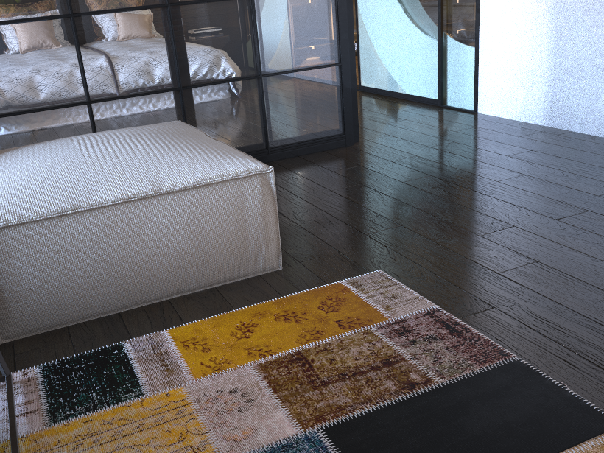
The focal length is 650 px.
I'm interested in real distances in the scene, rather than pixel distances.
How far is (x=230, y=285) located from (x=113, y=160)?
536 millimetres

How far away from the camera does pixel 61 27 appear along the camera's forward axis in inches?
111

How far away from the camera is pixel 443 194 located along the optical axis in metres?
2.69

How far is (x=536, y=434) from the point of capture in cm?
126

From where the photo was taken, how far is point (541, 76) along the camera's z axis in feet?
11.8

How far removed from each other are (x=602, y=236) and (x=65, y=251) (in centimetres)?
166

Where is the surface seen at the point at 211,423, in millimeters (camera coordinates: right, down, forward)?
(-191, 416, 1363)

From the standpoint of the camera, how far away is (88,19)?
2.85 metres

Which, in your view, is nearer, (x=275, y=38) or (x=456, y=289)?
(x=456, y=289)

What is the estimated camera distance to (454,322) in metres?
1.68

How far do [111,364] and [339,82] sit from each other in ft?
7.43

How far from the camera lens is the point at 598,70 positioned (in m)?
3.25

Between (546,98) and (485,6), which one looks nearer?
(546,98)

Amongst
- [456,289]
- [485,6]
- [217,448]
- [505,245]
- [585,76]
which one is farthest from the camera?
[485,6]

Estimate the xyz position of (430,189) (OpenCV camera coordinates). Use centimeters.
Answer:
(54, -15, 276)

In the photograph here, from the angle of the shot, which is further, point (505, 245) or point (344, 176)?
point (344, 176)

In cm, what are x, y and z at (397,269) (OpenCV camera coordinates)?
(30, 13, 204)

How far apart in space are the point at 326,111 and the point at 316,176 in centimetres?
55

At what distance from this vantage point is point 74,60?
288cm

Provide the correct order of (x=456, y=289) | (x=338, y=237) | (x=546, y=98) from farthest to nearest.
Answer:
(x=546, y=98) → (x=338, y=237) → (x=456, y=289)

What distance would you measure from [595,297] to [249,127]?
200cm

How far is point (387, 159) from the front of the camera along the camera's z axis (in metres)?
3.27

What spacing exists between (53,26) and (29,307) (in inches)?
60.4
